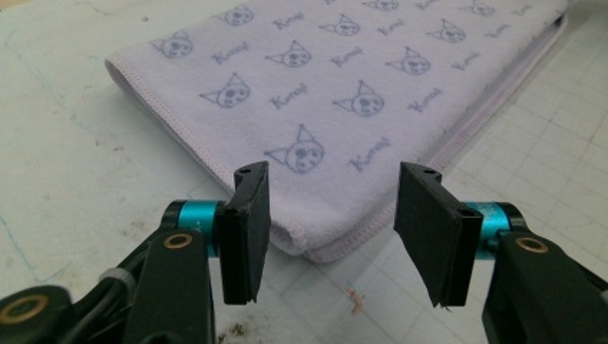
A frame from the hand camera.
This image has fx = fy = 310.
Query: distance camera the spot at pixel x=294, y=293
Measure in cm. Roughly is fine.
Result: 13 centimetres.
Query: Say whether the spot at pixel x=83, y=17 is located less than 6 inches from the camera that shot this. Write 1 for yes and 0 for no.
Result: 0
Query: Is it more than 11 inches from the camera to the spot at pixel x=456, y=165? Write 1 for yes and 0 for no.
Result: 0
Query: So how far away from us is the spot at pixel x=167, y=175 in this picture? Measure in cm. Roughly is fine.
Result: 17 centimetres.
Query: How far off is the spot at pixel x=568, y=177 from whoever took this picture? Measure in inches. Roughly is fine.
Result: 7 inches.
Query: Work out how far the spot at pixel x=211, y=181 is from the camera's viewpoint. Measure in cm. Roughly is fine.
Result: 17 centimetres.
